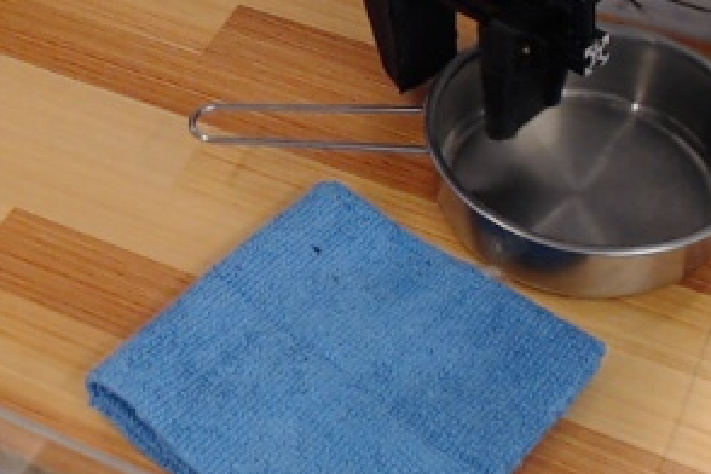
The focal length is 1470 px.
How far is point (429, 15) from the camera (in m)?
0.480
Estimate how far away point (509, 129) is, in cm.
45.2
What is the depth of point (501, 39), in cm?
42.6
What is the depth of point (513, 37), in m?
0.422
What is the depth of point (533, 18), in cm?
42.2
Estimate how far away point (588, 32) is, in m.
0.417
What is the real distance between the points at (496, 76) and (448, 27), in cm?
5.5
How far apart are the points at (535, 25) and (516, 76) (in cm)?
1.7
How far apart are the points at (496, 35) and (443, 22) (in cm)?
6.1
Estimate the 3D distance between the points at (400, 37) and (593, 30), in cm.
7.4
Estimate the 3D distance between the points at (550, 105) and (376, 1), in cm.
6.4
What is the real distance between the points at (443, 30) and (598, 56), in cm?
7.6
